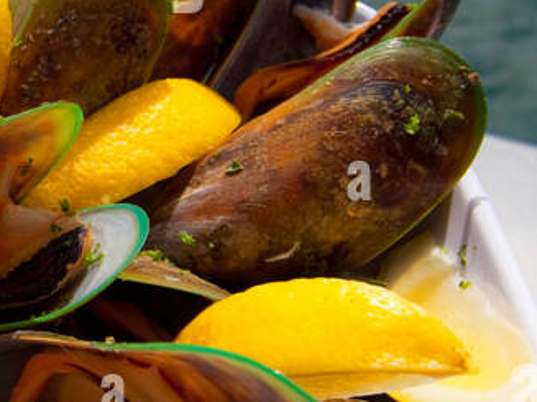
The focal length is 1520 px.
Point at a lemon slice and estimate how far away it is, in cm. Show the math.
Pixel: (329, 333)
Endpoints: (188, 322), (463, 350)
Size in pixels = √((463 − 188)² + (350 − 322)²) = 276 px
True size ≈ 6.4 cm
Depth = focal length × true size / size in pixels = 1520 × 6.4 / 276 = 35.2 cm
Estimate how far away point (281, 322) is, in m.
0.350
